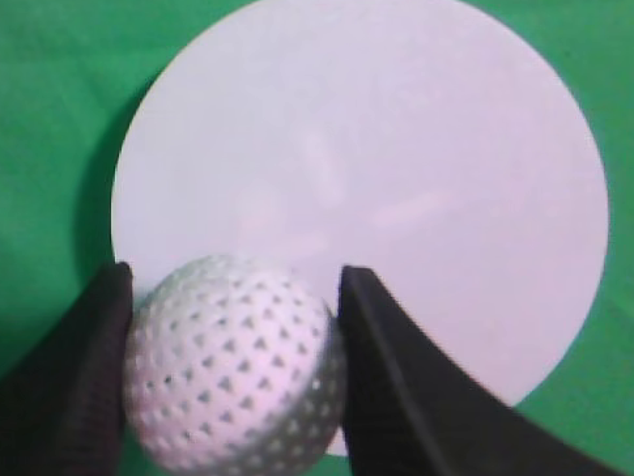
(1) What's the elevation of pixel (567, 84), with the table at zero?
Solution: 0.0 inches
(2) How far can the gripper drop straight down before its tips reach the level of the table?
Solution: 2.2 inches
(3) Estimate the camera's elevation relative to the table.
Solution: 6.7 inches
